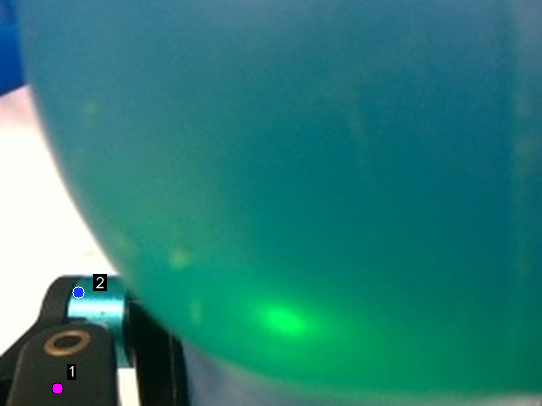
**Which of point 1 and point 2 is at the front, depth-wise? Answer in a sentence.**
Of point 1 and point 2, nearest the camera position is point 1.

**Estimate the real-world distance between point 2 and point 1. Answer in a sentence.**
Taking depth into account, point 2 and point 1 are 1.1 inches apart.

